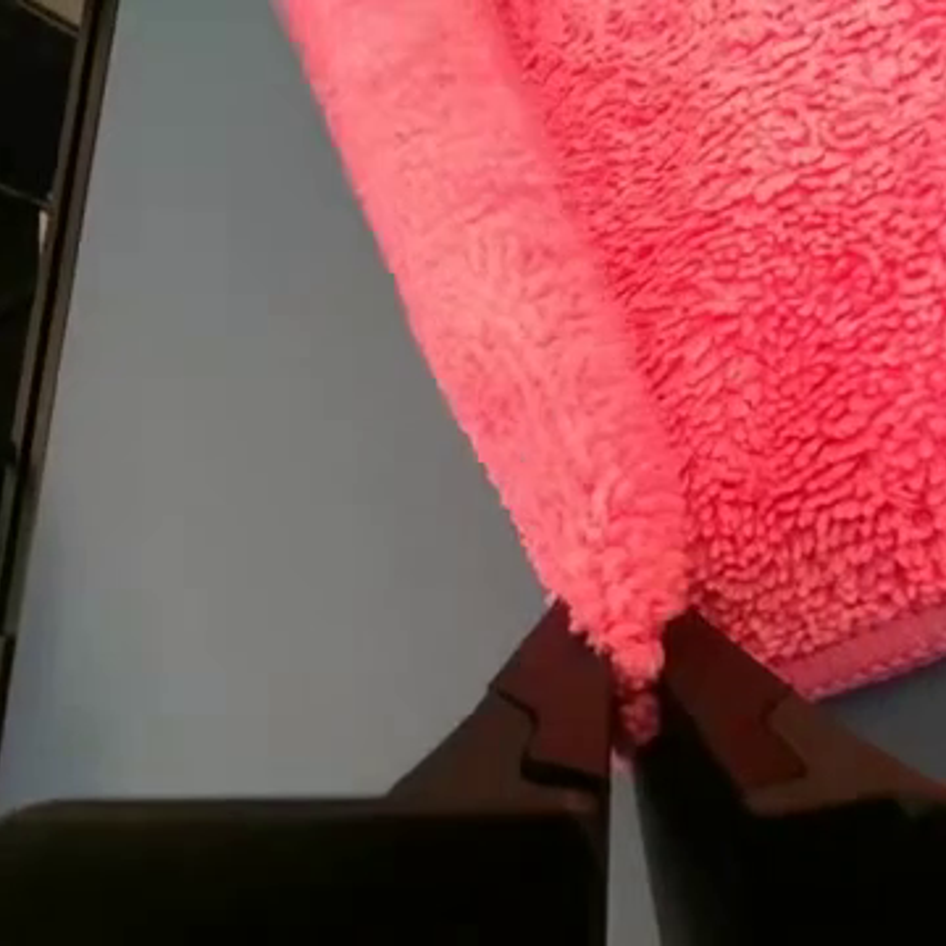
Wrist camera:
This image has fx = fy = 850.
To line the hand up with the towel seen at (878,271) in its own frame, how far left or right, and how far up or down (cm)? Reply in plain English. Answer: The sideways and vertical offset from the gripper's axis to the towel seen at (878,271) is 3.2 cm to the right and 4.3 cm up.
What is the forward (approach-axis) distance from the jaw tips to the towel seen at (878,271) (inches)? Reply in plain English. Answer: The fingertips would come level with the towel seen at (878,271) after a forward move of 0.3 in.
